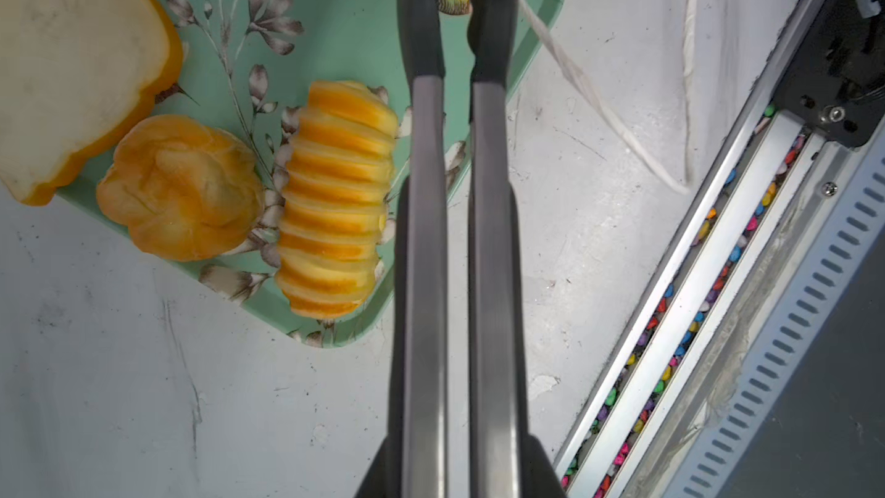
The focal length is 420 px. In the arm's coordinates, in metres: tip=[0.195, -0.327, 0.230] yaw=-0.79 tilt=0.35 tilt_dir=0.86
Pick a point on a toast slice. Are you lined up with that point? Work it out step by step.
Toast slice: at (52, 66)
Going straight down, the gripper lands at: (467, 263)
Offset right in the image ≈ -0.259 m
Offset up in the image ≈ 0.125 m
Image right, in the arm's axes = (cos(yaw), sin(yaw)) = (cos(-0.79), sin(-0.79)) = (0.704, -0.710)
Image up, in the arm's axes = (-sin(yaw), cos(yaw)) = (0.710, 0.704)
Move = offset right × image right + offset up × image up = -0.259 × (0.704, -0.710) + 0.125 × (0.710, 0.704) = (-0.094, 0.272) m
Goal = tip + move = (0.195, -0.327) + (-0.094, 0.272) = (0.101, -0.055) m
Length of the move = √((-0.094)² + 0.272²) = 0.288 m
Lined up (within 0.02 m)? 0.288 ≥ 0.02, so no
